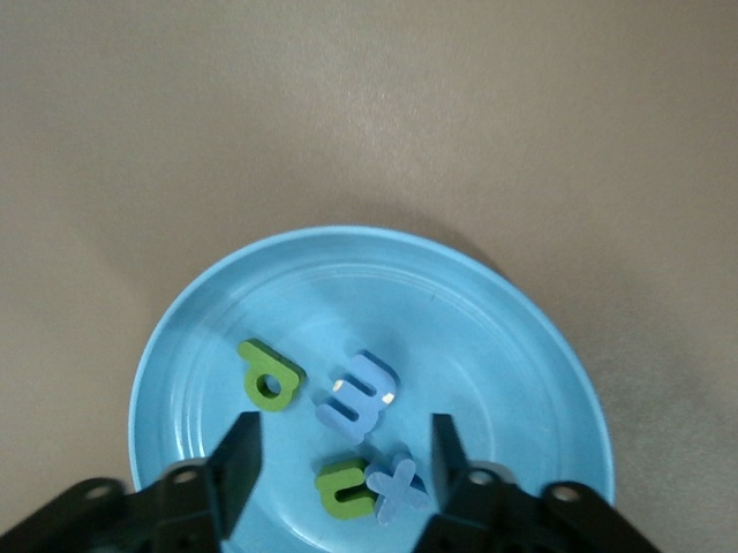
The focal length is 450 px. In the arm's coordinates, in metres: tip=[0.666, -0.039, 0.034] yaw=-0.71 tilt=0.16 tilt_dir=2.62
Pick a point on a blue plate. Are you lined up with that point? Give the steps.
Blue plate: pixel (326, 294)
Where the gripper would land: (359, 418)
Offset right in the picture ≈ -0.013 m
Offset up in the picture ≈ 0.053 m
Picture right, in the arm's axes = (cos(yaw), sin(yaw)) = (cos(-0.71), sin(-0.71)) = (0.758, -0.652)
Picture up, in the arm's axes = (-sin(yaw), cos(yaw)) = (0.652, 0.758)
Move = offset right · picture right + offset up · picture up = -0.013 · (0.758, -0.652) + 0.053 · (0.652, 0.758) = (0.025, 0.049) m
New position = tip + move = (0.666, -0.039) + (0.025, 0.049) = (0.691, 0.010) m
Length of the move = √(0.025² + 0.049²) = 0.055 m
Lined up (within 0.02 m)? 0.055 ≥ 0.02, so no
